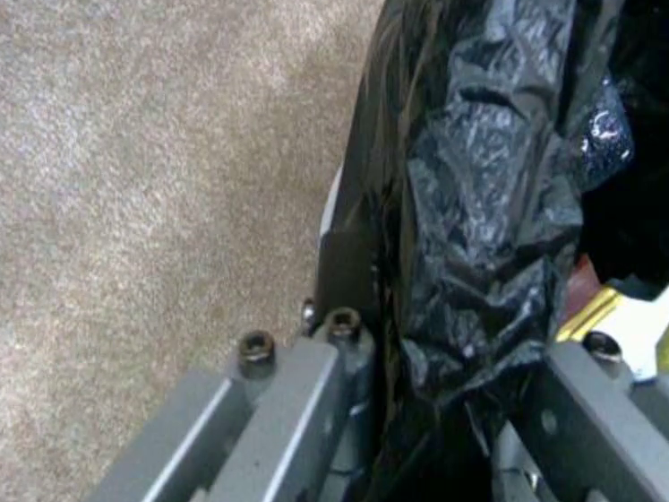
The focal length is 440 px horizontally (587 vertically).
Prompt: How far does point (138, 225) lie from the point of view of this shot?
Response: 28.4 centimeters.

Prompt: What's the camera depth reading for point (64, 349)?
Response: 27.2 centimeters.

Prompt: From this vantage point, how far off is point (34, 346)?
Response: 26.5 centimeters.

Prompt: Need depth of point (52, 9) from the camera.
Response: 25.9 centimeters.

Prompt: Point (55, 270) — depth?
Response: 26.7 centimeters.

